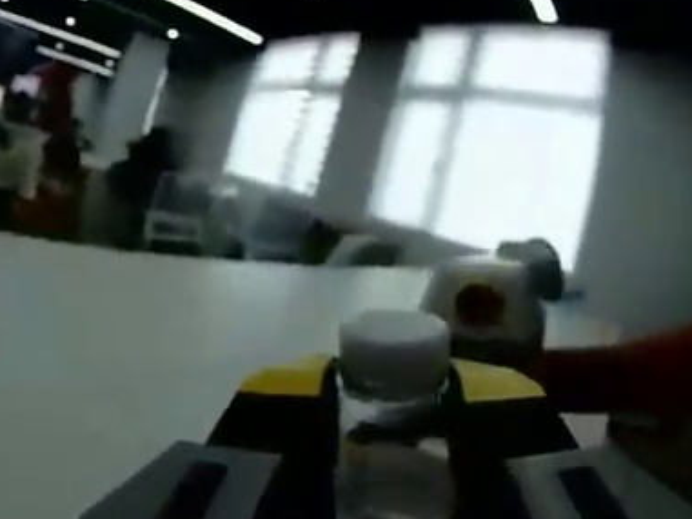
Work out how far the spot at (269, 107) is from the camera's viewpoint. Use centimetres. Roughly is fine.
420
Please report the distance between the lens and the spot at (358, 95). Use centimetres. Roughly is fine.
336
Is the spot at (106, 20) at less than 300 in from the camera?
Yes
